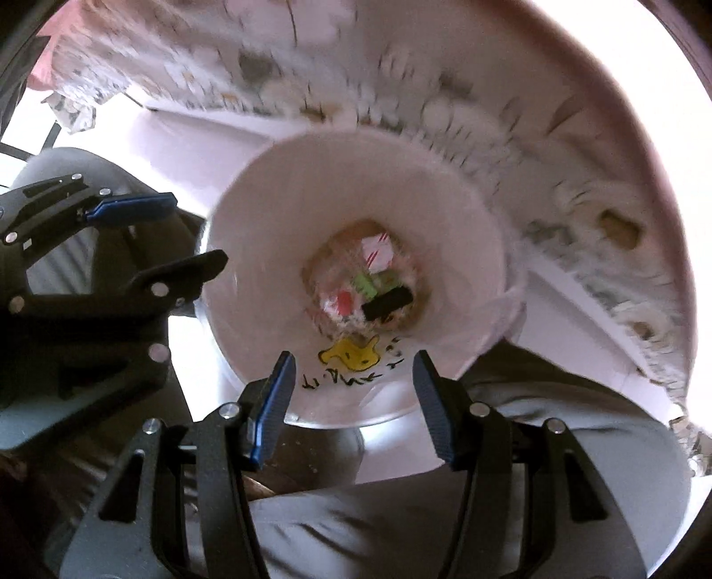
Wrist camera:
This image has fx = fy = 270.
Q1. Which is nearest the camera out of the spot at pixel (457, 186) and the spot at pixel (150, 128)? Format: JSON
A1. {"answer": "spot at pixel (457, 186)"}

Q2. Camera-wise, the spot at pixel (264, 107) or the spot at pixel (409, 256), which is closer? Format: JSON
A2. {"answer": "spot at pixel (264, 107)"}

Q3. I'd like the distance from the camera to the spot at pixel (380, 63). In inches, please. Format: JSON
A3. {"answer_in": 3.6}

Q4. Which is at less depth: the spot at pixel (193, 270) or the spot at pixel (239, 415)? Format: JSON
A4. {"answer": "spot at pixel (239, 415)"}

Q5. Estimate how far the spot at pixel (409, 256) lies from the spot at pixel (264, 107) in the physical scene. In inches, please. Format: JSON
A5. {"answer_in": 12.8}

